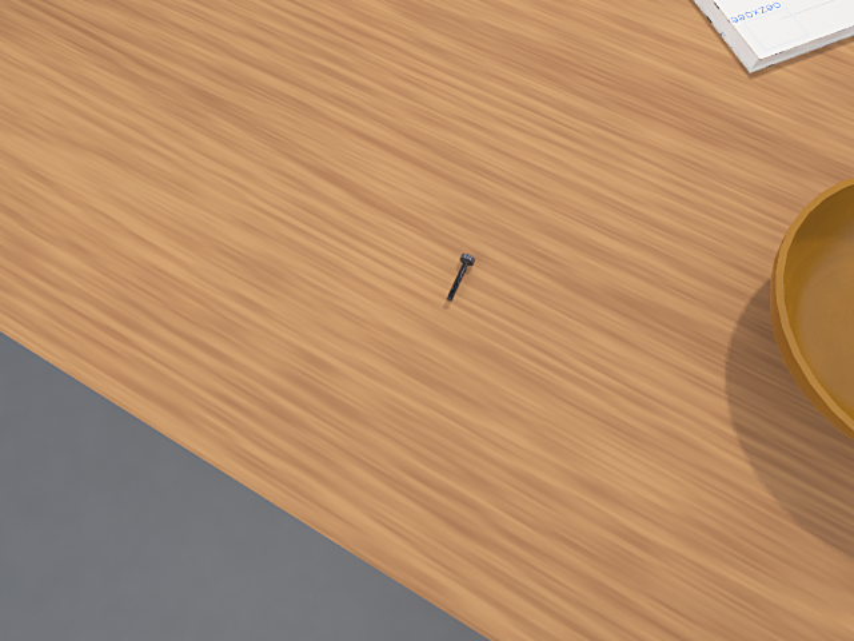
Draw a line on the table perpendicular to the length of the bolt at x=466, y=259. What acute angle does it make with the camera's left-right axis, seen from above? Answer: About 24 degrees
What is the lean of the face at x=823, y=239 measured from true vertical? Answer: About 46 degrees
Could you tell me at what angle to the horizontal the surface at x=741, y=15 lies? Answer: About 0 degrees
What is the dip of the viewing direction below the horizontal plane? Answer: About 70 degrees
